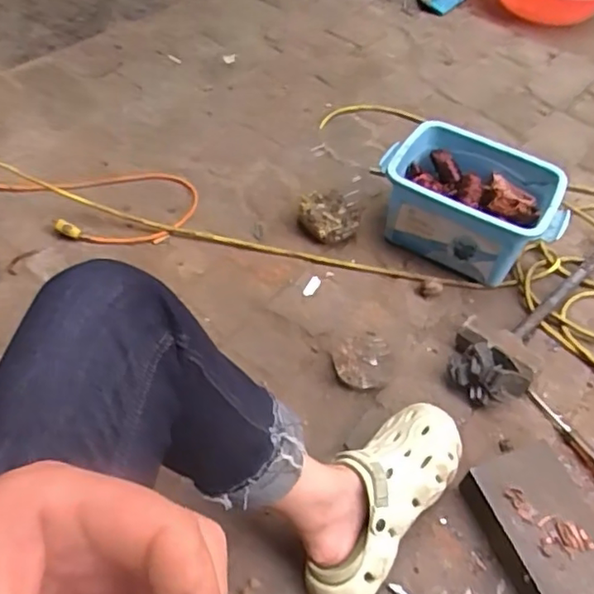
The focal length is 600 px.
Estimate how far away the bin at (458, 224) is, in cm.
100.2
